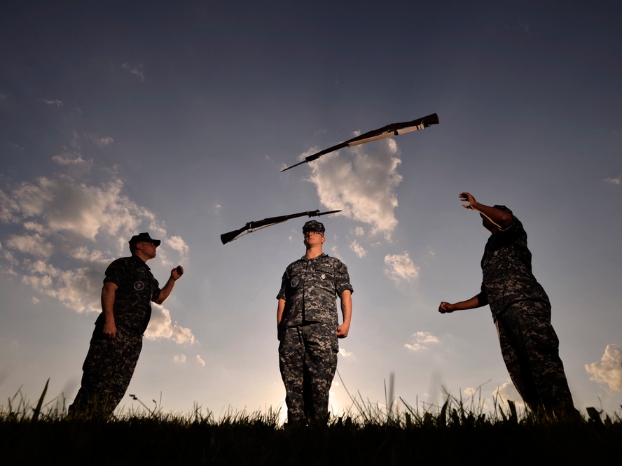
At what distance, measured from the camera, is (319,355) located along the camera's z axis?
16.6ft

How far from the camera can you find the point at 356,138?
22.6 ft

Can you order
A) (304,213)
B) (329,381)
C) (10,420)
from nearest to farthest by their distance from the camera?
(10,420) < (329,381) < (304,213)

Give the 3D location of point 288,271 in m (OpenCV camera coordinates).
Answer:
(-0.35, 0.60, 6.12)

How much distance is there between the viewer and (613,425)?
7.16ft

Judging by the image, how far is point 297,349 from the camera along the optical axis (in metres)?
5.21

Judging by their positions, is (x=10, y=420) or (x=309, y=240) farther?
(x=309, y=240)

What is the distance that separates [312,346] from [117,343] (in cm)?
256

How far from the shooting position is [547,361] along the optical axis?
3638 millimetres

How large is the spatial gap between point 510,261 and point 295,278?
2.93 metres

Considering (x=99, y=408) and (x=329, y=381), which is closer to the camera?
(x=99, y=408)

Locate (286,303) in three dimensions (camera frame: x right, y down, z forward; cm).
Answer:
(-36, 105, 584)

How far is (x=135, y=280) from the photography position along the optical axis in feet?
19.0

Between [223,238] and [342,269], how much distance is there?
375 cm

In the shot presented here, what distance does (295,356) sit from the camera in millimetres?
5169

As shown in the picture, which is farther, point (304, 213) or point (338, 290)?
point (304, 213)

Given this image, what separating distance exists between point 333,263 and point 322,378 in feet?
5.59

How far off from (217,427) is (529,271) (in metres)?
3.53

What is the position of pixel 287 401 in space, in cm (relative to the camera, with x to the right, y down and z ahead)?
(-30, 215, 499)

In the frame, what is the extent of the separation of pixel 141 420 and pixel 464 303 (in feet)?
12.4

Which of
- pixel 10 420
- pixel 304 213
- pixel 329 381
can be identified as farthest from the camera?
pixel 304 213

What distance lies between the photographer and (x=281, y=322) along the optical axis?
18.7ft

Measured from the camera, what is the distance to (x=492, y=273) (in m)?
4.44
